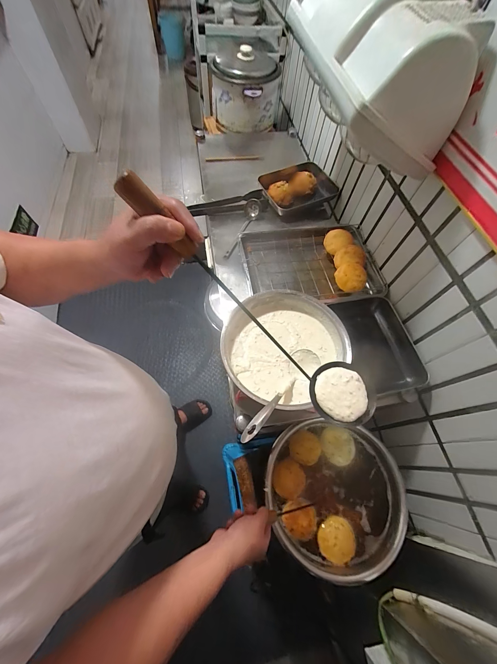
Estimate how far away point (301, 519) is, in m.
0.59
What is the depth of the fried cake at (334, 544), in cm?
59.8
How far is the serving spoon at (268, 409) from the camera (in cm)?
51.0
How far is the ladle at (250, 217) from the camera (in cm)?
82.1
